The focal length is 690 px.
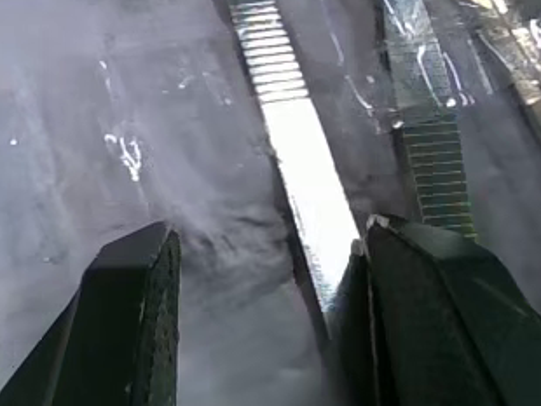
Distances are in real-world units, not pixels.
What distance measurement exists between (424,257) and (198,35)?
68mm

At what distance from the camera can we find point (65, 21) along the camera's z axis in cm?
12.9

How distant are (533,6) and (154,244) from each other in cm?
8.4

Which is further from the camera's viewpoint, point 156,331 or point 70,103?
point 70,103

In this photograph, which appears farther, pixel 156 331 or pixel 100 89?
pixel 100 89

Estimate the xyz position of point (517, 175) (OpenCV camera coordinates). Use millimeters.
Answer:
(39, -5, 113)

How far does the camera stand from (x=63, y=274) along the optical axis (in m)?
0.107

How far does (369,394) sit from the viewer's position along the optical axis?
9.7 cm

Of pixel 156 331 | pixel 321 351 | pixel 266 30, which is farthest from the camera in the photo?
pixel 266 30

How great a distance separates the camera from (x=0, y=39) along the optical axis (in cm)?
12.7

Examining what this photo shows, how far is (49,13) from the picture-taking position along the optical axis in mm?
130

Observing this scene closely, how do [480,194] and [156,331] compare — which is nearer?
[156,331]

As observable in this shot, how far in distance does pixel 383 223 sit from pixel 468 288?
2.5 centimetres

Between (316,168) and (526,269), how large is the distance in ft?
0.116

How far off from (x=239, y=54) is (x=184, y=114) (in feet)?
0.052

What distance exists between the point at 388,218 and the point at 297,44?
0.041m

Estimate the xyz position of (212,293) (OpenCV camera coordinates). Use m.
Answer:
(-0.009, 0.014, 0.105)

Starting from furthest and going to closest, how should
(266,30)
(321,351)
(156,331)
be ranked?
1. (266,30)
2. (321,351)
3. (156,331)

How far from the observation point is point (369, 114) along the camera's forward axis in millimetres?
118

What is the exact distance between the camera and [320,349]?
0.329ft

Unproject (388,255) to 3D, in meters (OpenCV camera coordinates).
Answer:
(0.015, 0.007, 0.092)

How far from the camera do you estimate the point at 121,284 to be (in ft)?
0.245

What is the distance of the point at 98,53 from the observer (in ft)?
0.412
